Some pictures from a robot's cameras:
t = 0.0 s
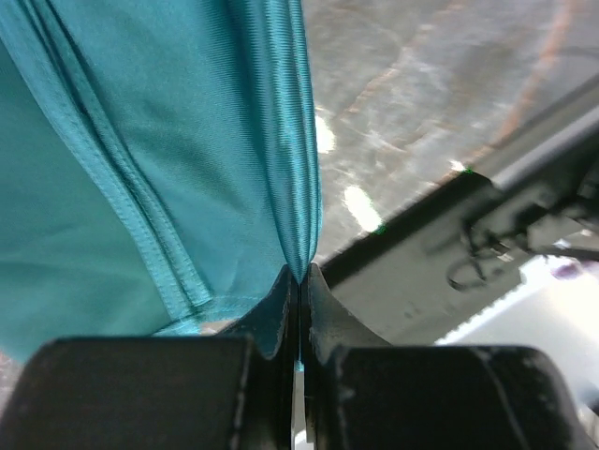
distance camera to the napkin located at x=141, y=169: 14.3 cm
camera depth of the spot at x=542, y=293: 30.1 cm
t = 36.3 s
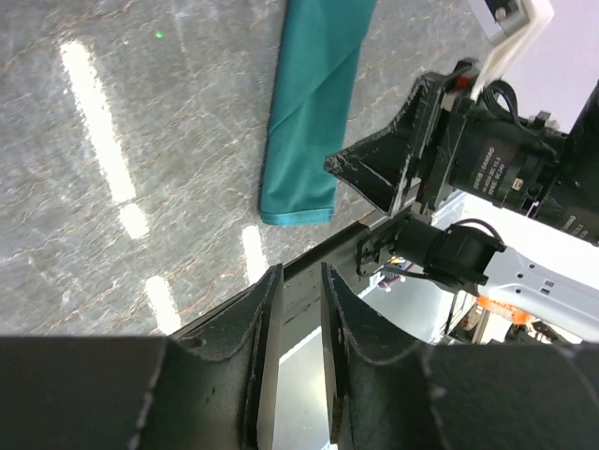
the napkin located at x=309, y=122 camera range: 33.3 cm
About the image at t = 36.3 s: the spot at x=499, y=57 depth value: 21.1 cm
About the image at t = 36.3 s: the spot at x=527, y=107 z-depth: 63.6 cm
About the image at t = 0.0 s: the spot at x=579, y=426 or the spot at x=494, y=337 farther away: the spot at x=494, y=337
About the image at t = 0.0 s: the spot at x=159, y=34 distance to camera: 12.1 cm
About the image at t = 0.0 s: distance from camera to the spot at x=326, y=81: 14.8 cm
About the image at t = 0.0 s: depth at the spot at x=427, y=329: 26.6 cm
